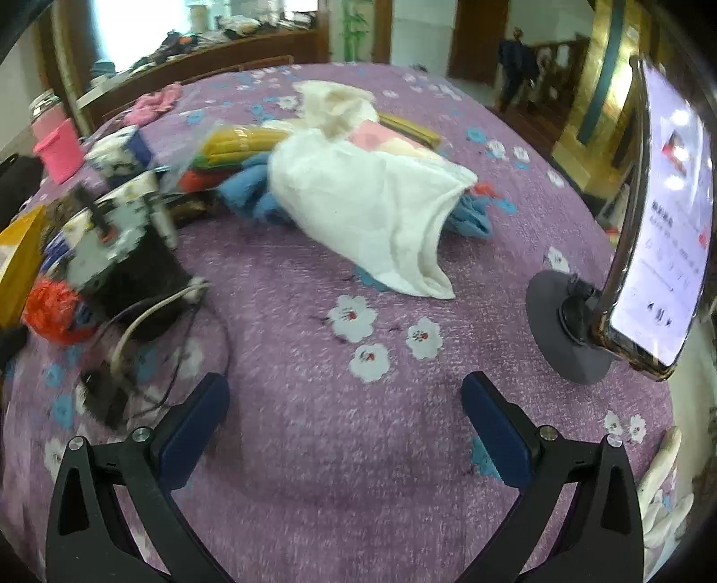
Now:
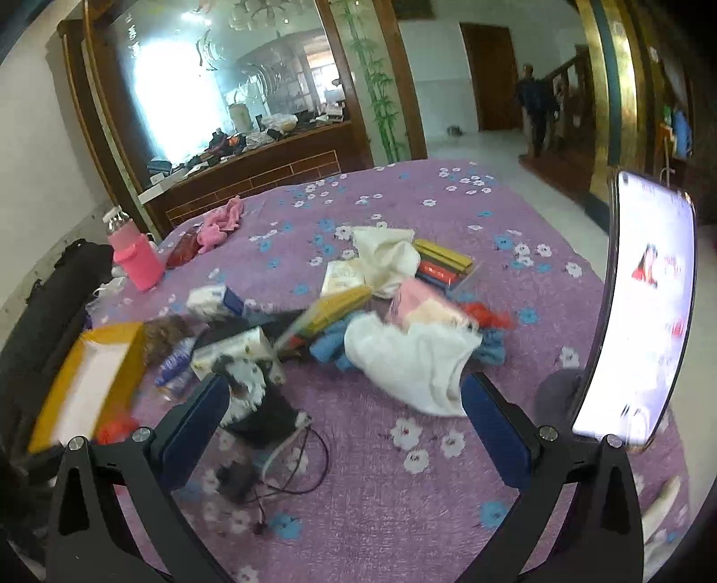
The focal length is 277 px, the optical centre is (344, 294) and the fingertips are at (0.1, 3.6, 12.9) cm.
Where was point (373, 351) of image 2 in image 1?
[311, 172]
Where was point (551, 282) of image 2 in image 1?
[531, 181]
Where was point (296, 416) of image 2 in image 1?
[188, 282]
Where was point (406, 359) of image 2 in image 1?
[360, 192]
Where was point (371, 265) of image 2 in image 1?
[317, 114]
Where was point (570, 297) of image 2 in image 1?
[553, 201]
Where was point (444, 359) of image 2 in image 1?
[415, 206]
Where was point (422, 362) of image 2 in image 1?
[383, 201]
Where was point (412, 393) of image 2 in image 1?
[366, 250]
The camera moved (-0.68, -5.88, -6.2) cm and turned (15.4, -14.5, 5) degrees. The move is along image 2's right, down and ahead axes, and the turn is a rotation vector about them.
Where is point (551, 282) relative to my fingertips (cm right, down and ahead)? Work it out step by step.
Match in image 1: (531, 181)
Lens distortion: too large to triangulate
Estimated depth: about 23.7 cm
Right of the camera: about 22.4 cm
Down from the camera: about -1.3 cm
From the fingertips = (right, down, depth) - fingertips = (22.4, -1.3, 23.7) - (0.1, 3.6, 12.9) = (22.3, -4.9, 10.8) cm
Is that point where the fingertips would close? no
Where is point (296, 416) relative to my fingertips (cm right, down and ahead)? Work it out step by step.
Match in image 1: (188, 282)
Lens distortion: too large to triangulate
Estimated depth: about 19.5 cm
Right of the camera: about -3.6 cm
Down from the camera: about 9.4 cm
From the fingertips = (right, down, depth) - fingertips = (-3.6, 9.4, 19.5) - (0.1, 3.6, 12.9) = (-3.7, 5.8, 6.6) cm
Is that point where the fingertips would close? no
